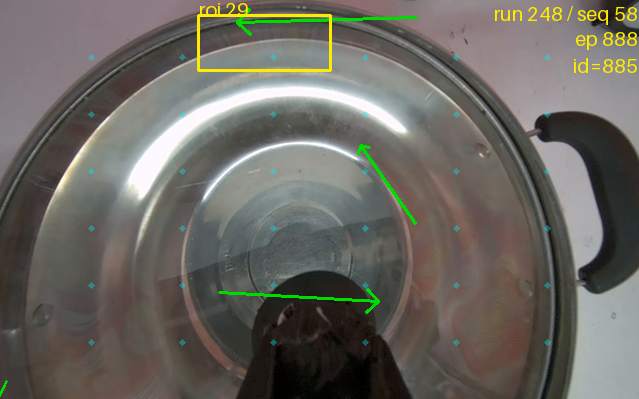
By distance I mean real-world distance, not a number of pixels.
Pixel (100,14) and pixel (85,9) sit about 1 centimetre from each other.
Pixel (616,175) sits 13 centimetres from the camera.
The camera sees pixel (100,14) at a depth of 23 centimetres.
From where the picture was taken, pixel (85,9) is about 23 centimetres away.
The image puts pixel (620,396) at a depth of 27 centimetres.
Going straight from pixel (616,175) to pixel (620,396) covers 27 centimetres.
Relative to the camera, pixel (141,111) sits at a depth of 13 centimetres.
